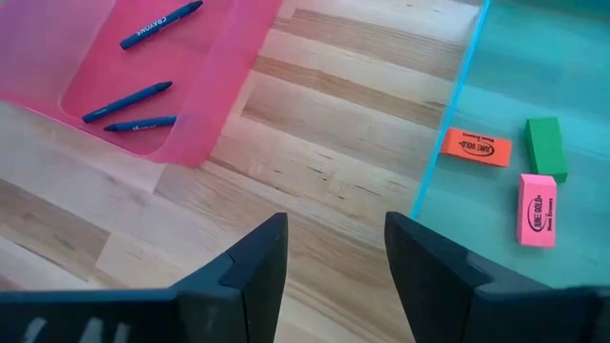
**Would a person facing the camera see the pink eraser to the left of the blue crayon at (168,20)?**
yes

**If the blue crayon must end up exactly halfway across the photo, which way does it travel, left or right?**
right

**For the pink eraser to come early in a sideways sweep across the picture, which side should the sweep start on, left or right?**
right

